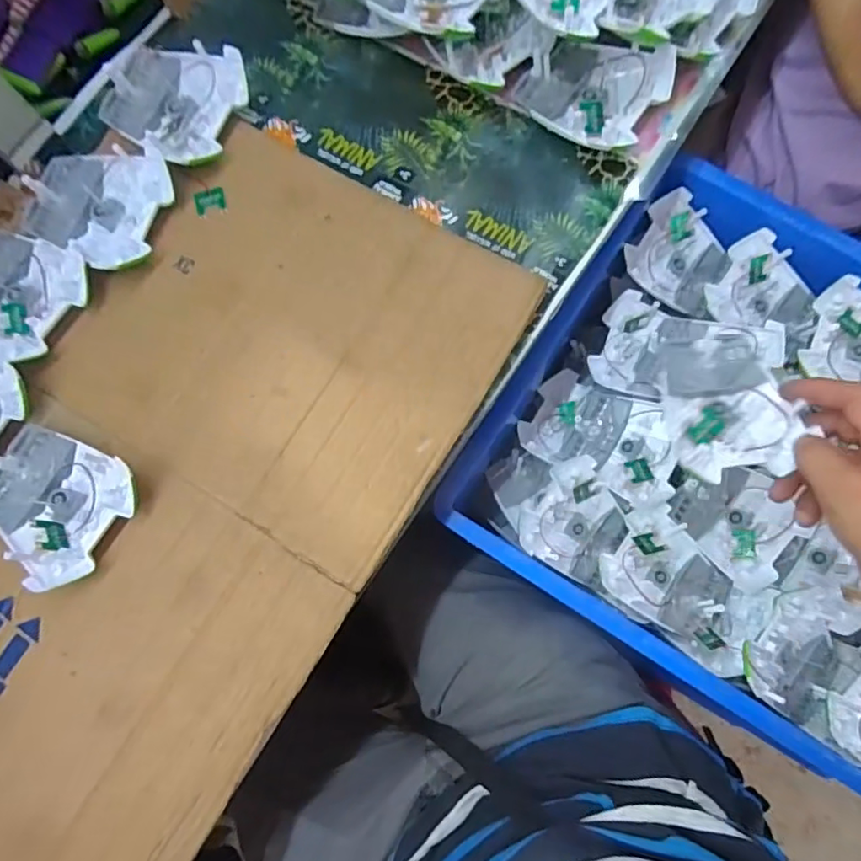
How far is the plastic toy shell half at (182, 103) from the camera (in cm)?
44.0
